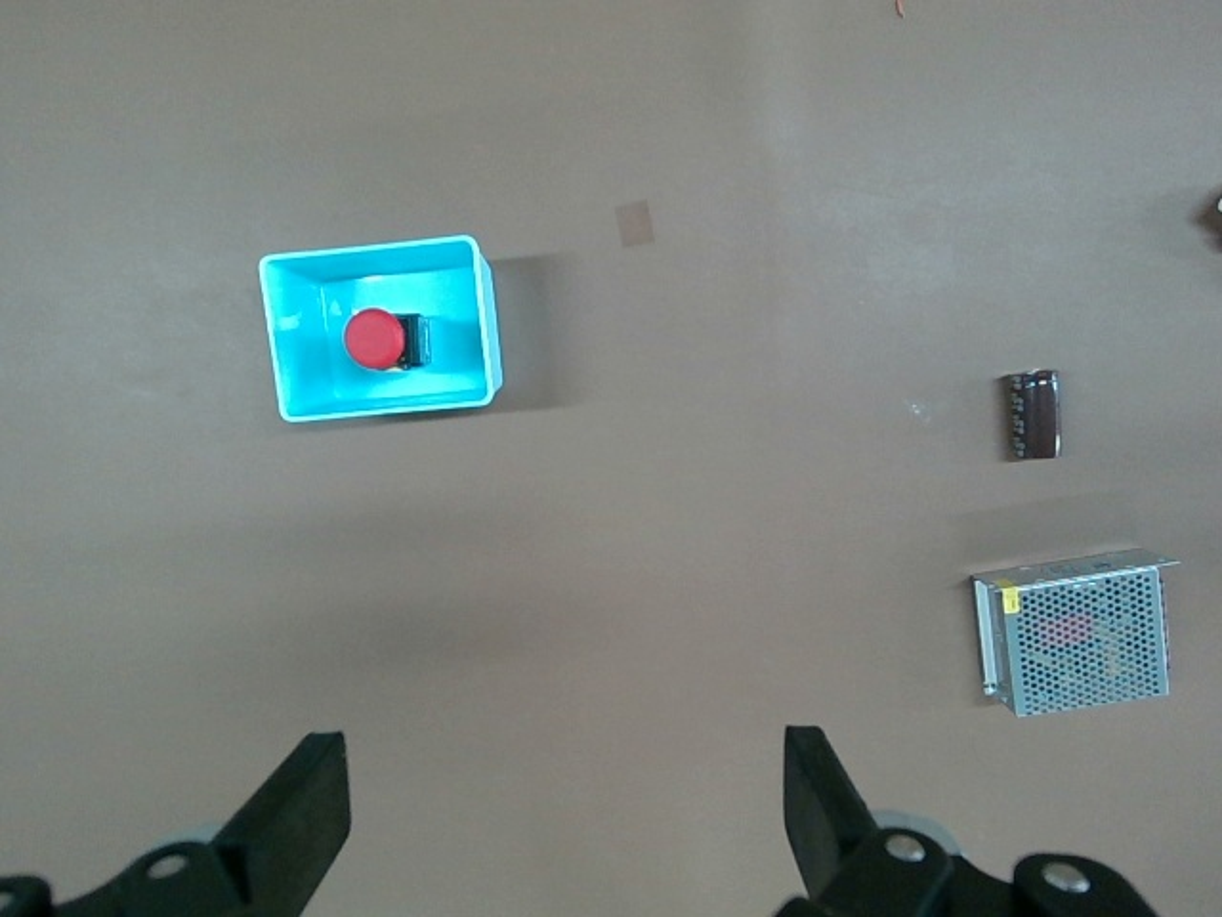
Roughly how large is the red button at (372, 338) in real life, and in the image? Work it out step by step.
Real span: about 3.8 cm
Edges: (344, 338), (405, 338)
Span in the image = 405 - 344 = 61 px
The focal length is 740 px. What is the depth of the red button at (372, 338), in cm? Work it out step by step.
Depth = focal length * real span / span in the image = 740 * 3.8 / 61 = 46.1 cm
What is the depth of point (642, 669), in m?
0.577
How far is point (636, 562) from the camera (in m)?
0.566
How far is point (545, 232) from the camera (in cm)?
53.5
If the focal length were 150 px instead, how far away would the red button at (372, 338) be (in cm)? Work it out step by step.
Depth = focal length * real span / span in the image = 150 * 3.8 / 61 = 9.3 cm
